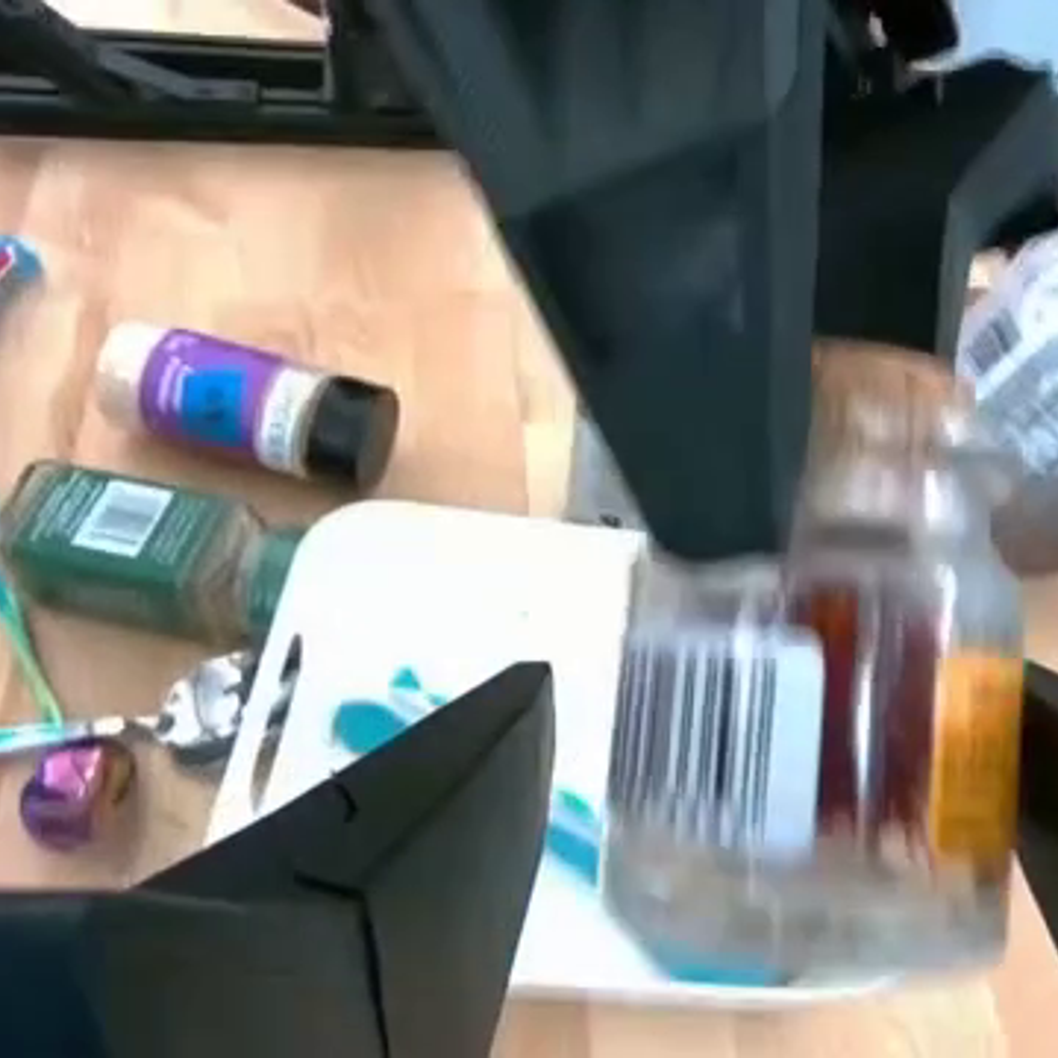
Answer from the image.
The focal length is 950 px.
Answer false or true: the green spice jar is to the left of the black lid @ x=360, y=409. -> true
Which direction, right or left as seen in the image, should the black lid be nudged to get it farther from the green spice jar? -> right
